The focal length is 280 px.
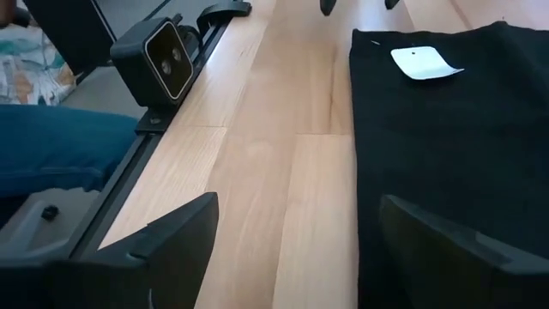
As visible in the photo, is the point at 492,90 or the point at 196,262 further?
the point at 492,90

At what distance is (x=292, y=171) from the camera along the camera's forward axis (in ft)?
0.513

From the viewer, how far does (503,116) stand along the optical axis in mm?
161

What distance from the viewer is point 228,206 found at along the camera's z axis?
14.6cm

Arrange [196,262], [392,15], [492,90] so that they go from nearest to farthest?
1. [196,262]
2. [492,90]
3. [392,15]

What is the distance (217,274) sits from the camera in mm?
123

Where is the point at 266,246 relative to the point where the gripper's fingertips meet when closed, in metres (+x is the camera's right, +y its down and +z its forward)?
(-0.015, 0.023, 0.020)

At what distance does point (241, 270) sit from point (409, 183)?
0.092m

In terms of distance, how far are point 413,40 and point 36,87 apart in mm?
1947

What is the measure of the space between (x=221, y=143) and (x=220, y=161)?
0.051 ft

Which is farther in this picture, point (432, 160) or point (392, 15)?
point (392, 15)

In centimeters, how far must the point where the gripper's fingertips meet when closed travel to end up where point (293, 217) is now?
3.0

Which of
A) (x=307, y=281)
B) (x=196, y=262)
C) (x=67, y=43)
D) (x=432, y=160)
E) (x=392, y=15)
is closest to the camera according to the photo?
(x=196, y=262)

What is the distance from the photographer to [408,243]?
86 millimetres

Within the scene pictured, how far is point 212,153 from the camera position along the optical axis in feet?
0.566

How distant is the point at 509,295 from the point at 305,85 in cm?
17.7

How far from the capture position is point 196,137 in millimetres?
184

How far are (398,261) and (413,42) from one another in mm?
195

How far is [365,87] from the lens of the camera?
19.3cm

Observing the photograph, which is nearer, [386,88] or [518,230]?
[518,230]

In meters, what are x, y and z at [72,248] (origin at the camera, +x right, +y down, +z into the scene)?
(-0.103, 0.047, 0.139)

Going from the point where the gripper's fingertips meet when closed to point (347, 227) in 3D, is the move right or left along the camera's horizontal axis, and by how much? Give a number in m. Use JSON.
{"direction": "right", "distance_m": 0.023}

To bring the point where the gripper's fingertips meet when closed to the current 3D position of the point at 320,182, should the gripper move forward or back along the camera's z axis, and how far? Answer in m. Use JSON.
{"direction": "forward", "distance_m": 0.040}

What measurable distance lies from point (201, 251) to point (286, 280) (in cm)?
4.8

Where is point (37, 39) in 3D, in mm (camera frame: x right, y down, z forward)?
(-1309, -640, 1502)

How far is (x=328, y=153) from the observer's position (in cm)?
16.2

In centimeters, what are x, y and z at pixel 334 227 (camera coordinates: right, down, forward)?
(2.8, 3.4, 13.1)
